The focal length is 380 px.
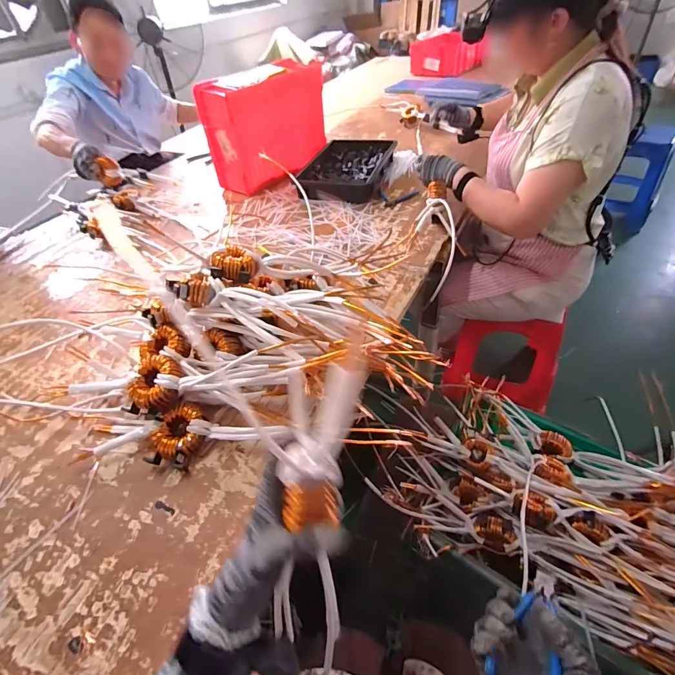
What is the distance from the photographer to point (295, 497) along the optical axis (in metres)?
0.311

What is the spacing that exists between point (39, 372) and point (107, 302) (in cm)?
21.6

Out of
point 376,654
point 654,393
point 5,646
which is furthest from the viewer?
point 654,393

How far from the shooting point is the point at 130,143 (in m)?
1.486

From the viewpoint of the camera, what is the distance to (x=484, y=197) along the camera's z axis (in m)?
0.872

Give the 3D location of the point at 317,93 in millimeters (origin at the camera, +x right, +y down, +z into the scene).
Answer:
(-63, -761, 1175)

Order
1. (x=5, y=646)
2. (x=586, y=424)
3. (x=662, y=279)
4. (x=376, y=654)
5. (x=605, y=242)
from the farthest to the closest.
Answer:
(x=662, y=279), (x=586, y=424), (x=605, y=242), (x=376, y=654), (x=5, y=646)

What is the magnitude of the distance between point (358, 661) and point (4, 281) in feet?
3.750

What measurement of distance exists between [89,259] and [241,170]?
0.494m

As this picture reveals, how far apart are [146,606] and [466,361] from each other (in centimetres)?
110.8

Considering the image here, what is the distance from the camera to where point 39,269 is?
98.2 cm

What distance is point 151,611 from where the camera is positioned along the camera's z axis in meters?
0.420

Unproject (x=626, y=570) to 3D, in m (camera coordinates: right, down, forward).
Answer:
(0.509, 0.409, 0.663)

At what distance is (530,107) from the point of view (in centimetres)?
87.5

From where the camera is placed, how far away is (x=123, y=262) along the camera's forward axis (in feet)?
3.282

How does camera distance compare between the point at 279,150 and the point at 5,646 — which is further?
the point at 279,150

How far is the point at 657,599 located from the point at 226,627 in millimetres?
770

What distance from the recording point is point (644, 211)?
1971 mm

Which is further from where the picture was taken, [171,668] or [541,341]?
[541,341]

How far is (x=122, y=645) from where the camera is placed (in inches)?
15.71

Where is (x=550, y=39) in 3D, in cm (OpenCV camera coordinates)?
(43.1, -60.3, 76.3)

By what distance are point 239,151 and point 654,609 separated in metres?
1.373

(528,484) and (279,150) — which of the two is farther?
(279,150)
